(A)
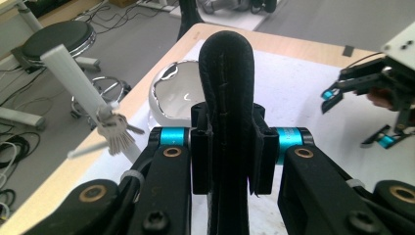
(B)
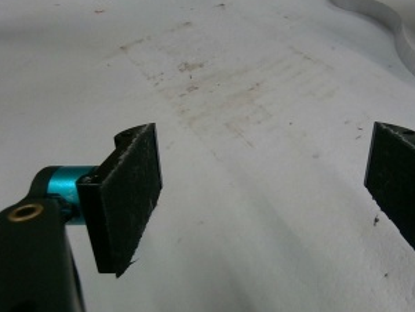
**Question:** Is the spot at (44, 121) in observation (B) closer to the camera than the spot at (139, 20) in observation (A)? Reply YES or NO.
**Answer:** YES.

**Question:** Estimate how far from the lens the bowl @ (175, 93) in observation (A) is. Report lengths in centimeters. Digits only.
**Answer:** 41

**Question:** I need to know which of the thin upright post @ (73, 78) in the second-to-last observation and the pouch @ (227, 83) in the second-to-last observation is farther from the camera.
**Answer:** thin upright post

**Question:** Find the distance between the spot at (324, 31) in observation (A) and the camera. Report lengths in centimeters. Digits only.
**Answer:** 163

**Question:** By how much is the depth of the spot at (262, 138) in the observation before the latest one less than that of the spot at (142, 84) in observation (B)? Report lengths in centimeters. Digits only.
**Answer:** 17

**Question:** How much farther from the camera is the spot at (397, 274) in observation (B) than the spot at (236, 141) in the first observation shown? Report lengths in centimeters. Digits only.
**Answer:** 4

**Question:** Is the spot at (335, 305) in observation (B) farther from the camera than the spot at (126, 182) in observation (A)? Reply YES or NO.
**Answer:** YES.

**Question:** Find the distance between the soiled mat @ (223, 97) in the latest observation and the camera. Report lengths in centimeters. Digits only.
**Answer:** 23

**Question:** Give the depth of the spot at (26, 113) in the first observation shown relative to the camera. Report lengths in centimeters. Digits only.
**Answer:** 135

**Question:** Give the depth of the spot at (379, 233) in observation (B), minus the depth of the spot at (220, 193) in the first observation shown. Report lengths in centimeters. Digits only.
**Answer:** 5

